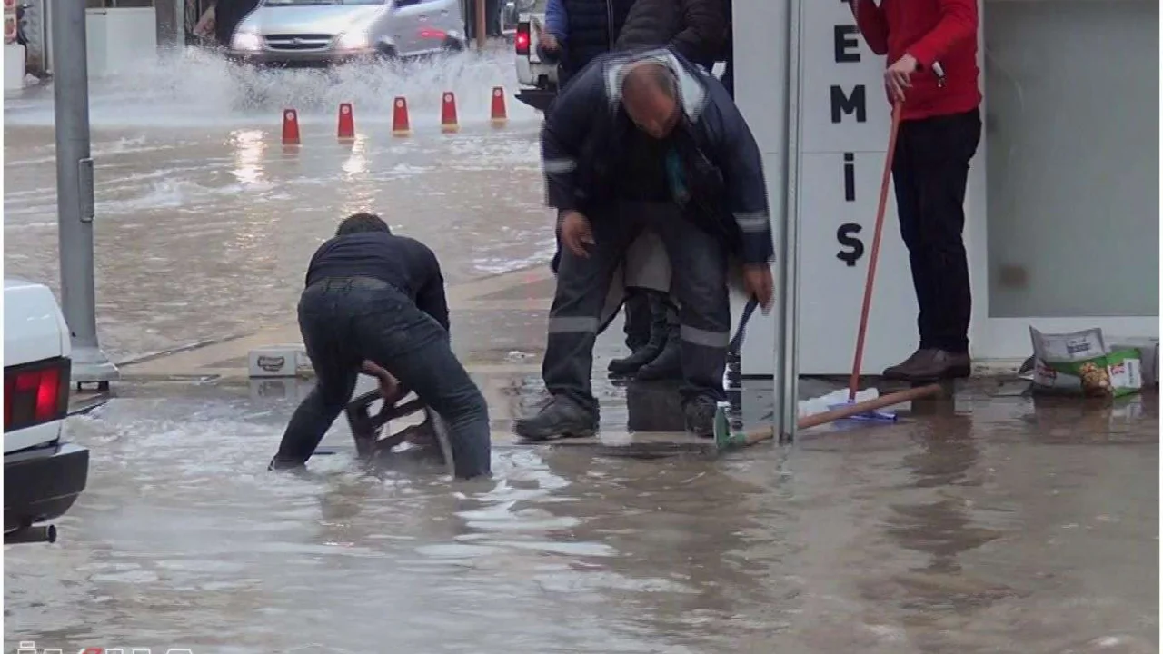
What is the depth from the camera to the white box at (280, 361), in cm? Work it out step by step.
Edge pixels: (248, 364), (311, 362)
Actual span across the view ≈ 26.9 cm
Span in the image = √((311 - 248)² + (364 - 362)²) = 63 px
Focal length ≈ 3880 px
Distance from the camera = focal length · actual span / span in the image = 3880 · 26.9 / 63 = 1656.7 cm
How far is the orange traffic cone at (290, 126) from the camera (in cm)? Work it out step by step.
Edge pixels: (291, 108), (291, 144)
Actual span across the view ≈ 38.4 cm
Span in the image = 144 - 108 = 36 px
Distance from the camera = focal length · actual span / span in the image = 3880 · 38.4 / 36 = 4138.7 cm
